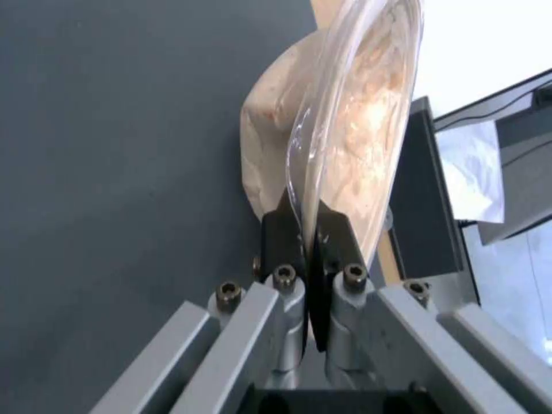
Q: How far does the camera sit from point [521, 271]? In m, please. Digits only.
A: 2.062
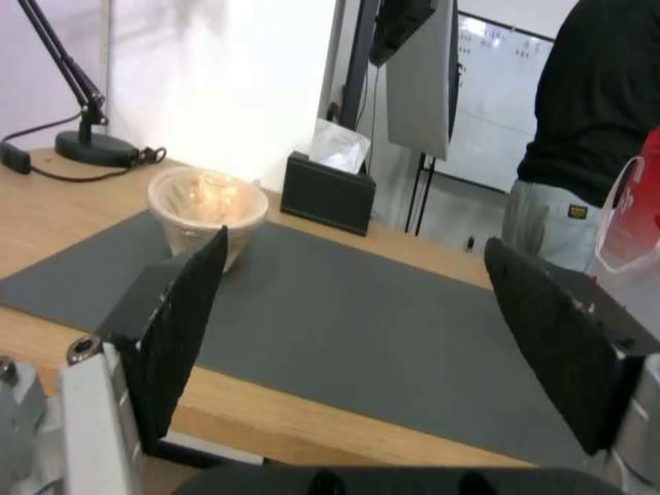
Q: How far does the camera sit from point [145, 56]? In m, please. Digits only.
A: 0.811
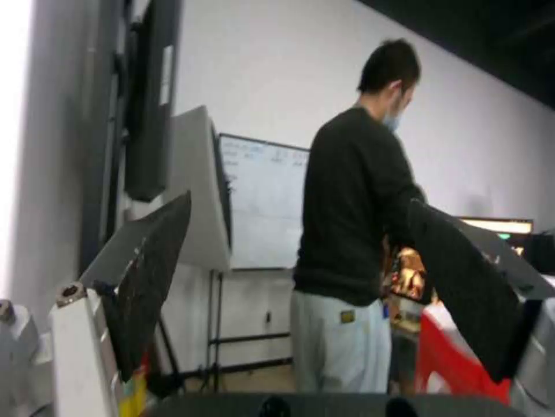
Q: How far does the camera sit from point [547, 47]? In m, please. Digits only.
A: 3.934
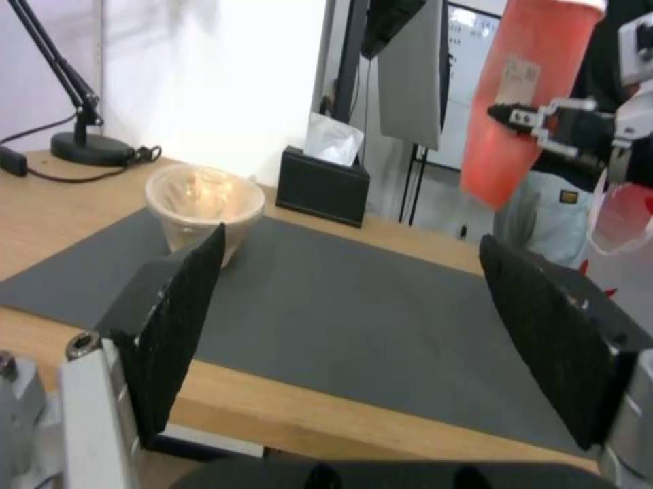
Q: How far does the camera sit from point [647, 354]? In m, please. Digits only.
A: 0.073
